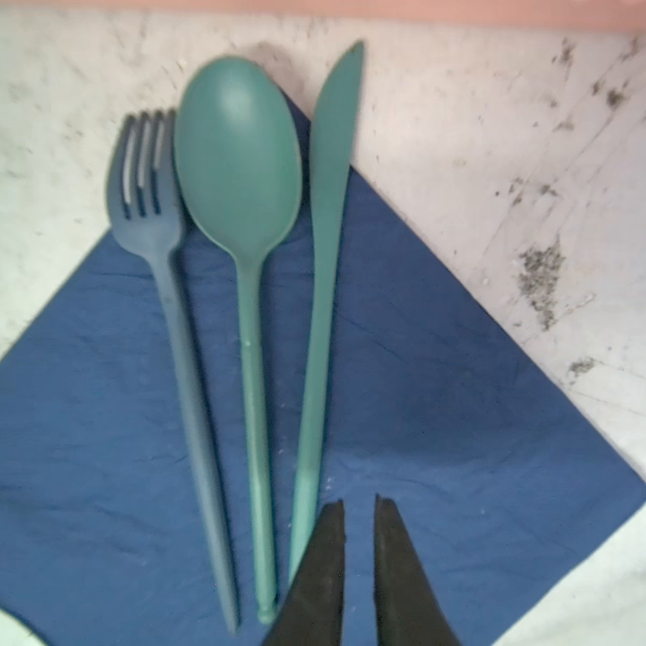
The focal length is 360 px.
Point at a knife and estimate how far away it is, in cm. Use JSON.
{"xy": [325, 224], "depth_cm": 12.3}
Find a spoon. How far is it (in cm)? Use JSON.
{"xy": [236, 151], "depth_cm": 11.2}
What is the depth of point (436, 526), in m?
0.135
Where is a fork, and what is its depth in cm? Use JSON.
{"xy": [180, 335], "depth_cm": 12.5}
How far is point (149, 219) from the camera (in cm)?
11.4
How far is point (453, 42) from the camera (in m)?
0.122
